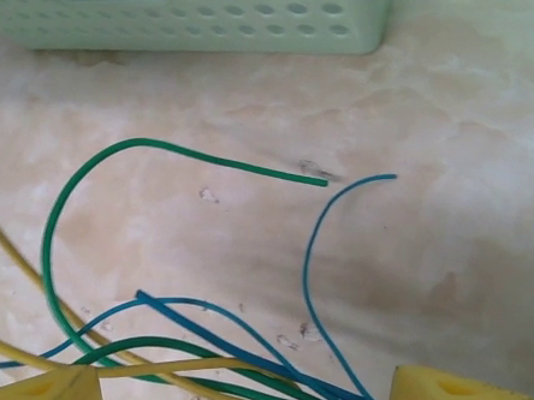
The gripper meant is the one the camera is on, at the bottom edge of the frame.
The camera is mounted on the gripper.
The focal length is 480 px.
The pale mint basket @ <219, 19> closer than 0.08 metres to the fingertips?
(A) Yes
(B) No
(B) No
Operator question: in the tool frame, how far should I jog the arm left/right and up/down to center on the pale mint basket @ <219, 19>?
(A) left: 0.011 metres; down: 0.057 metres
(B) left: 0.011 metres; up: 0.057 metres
(B) left: 0.011 metres; up: 0.057 metres
